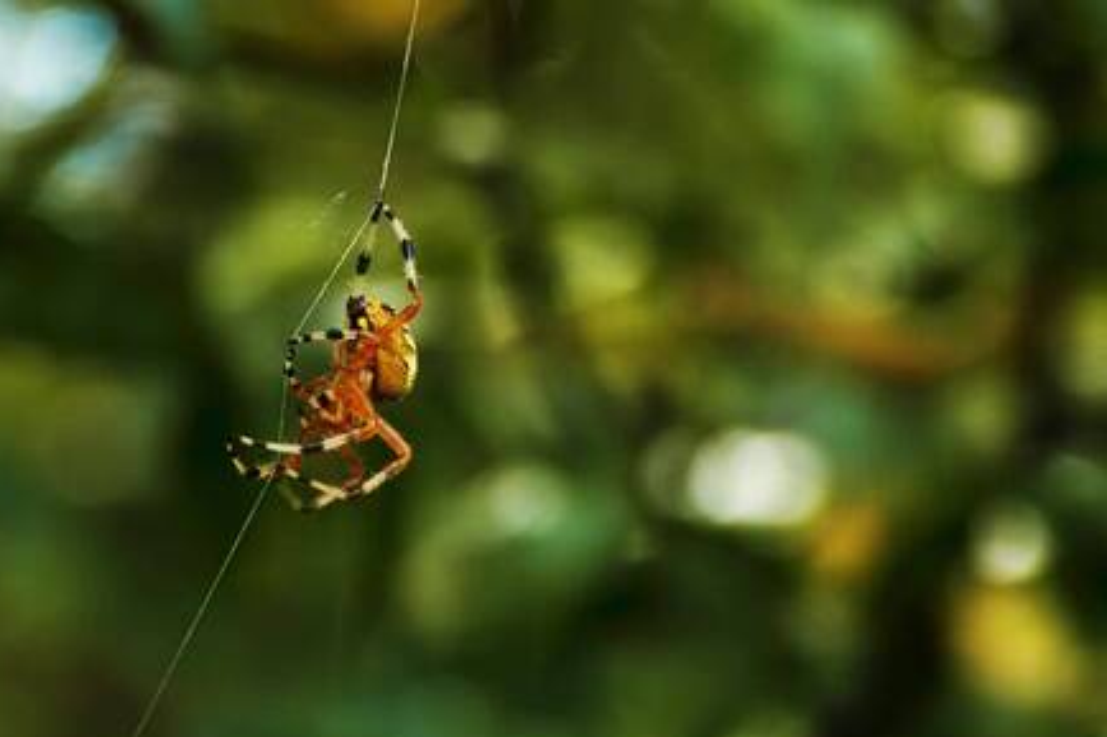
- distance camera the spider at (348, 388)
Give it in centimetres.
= 26.8
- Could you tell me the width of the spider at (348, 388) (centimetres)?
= 1.5
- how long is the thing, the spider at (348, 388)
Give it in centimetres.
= 2.9
